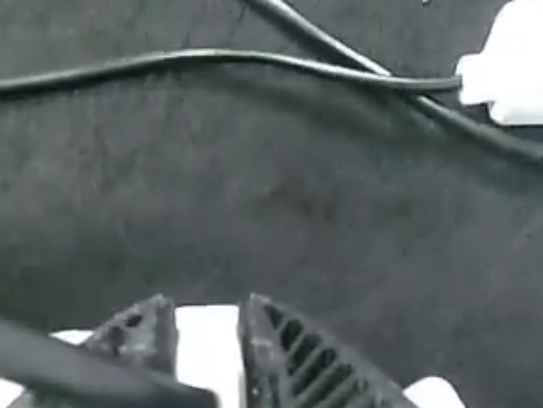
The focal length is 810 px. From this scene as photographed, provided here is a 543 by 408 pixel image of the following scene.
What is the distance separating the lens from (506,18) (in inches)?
7.63

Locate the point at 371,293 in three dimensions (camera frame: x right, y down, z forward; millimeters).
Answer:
(24, 22, 192)

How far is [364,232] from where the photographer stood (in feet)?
0.644

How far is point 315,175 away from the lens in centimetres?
20.2

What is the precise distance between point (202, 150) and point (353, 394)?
0.108 meters

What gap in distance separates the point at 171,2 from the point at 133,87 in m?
0.025

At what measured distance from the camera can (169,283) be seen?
20.2cm

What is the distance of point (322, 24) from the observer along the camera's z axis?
21.3cm

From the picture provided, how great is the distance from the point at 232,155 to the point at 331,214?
0.030 metres

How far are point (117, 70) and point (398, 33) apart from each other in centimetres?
7.4

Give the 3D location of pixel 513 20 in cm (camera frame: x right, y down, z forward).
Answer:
(5.7, -4.3, 19.3)

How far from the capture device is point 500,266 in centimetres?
19.0

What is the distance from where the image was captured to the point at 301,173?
203mm

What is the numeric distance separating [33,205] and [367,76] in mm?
92

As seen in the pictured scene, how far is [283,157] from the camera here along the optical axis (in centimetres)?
20.4

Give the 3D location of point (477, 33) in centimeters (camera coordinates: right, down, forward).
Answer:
(5.3, -4.4, 20.9)

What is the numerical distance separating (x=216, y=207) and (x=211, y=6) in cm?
5.6

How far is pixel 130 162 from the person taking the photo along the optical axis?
0.687 feet
